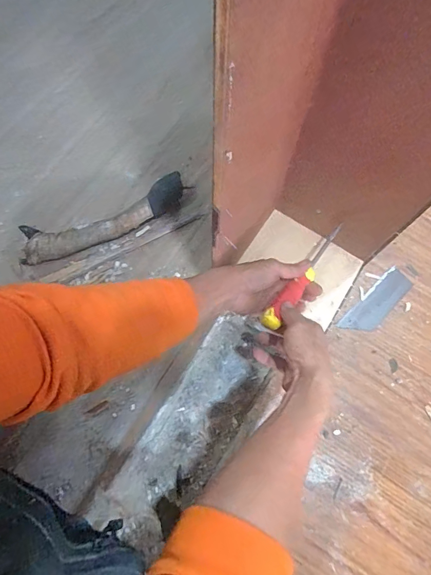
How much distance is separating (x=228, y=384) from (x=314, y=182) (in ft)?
1.22

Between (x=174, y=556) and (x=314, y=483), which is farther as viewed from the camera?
(x=314, y=483)

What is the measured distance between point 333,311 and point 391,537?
0.33 metres

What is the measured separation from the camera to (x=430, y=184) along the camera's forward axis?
0.42 metres

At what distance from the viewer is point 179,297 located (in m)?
0.41

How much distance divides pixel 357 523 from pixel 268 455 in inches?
12.80

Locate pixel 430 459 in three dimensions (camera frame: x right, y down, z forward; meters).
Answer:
(0.336, 0.267, 0.598)

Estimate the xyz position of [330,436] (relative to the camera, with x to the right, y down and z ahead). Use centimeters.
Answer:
(18.1, 23.2, 60.6)

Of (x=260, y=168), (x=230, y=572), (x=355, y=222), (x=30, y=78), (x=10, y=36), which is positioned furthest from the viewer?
(x=10, y=36)

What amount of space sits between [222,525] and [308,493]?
1.086ft

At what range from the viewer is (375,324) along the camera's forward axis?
652 mm

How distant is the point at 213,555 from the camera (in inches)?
11.47

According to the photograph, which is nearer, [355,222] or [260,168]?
[260,168]

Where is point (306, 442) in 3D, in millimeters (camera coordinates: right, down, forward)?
(89, 150, 378)

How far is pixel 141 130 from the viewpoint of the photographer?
794mm

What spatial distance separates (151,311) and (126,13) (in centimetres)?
86.8

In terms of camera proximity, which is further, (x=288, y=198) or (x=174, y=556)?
(x=288, y=198)

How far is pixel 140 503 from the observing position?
610mm

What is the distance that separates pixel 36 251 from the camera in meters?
0.65

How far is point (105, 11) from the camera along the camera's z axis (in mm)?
897

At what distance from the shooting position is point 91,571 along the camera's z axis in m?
0.28

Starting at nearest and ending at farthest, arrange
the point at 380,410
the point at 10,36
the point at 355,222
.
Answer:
1. the point at 355,222
2. the point at 380,410
3. the point at 10,36

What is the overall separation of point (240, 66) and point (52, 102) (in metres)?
0.73
